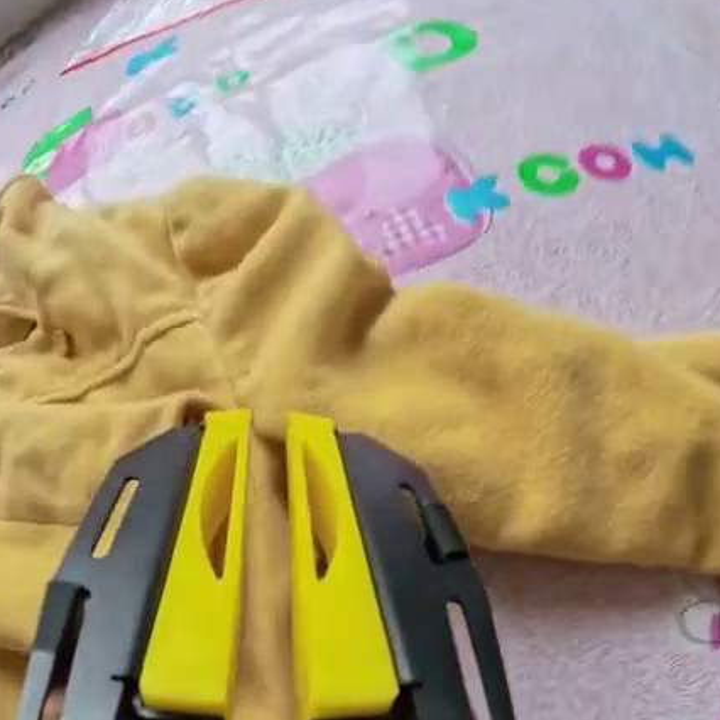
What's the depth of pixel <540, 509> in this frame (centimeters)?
20 centimetres

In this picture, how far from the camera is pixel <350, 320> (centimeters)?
26 centimetres

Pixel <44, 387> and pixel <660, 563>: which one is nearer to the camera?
pixel <660, 563>

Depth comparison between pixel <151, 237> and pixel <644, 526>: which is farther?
pixel <151, 237>

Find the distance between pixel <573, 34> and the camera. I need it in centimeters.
40 centimetres

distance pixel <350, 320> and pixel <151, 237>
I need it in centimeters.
17 centimetres

